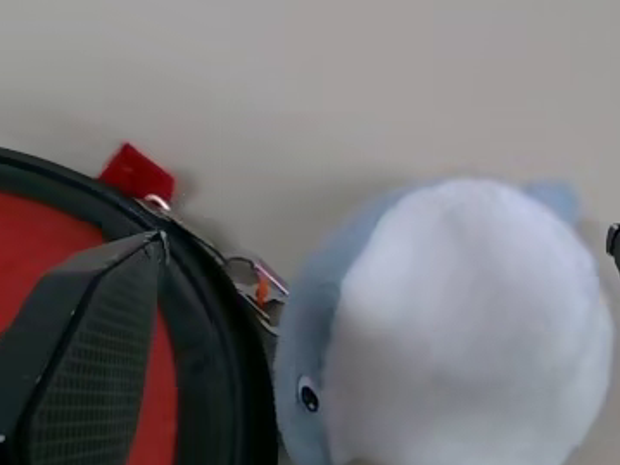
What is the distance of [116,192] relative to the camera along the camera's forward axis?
20.8 cm

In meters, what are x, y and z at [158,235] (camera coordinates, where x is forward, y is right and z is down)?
(0.106, -0.024, 0.000)

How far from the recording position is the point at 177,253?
0.197 m

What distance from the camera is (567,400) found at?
137 mm

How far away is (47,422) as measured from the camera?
0.216 feet

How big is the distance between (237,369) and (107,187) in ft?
0.227

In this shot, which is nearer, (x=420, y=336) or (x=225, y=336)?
(x=420, y=336)

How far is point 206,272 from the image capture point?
0.642 feet

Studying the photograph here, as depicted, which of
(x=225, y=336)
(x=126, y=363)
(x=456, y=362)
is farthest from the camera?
(x=225, y=336)

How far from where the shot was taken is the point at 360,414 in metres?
0.135

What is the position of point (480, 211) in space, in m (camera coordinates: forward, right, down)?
(0.148, 0.037, -0.005)

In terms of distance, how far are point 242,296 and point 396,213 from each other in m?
0.069

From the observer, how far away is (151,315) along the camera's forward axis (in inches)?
3.95

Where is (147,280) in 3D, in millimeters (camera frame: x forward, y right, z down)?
(98, -23, 7)

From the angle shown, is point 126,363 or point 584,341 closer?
point 126,363

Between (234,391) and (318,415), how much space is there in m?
0.046

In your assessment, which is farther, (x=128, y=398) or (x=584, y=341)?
(x=584, y=341)

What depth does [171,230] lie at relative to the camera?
202 millimetres

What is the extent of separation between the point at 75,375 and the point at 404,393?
3.00 inches

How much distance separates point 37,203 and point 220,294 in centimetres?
6.6

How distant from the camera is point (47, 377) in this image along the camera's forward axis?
6.6 cm

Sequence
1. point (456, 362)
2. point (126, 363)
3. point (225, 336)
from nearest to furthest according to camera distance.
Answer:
point (126, 363), point (456, 362), point (225, 336)
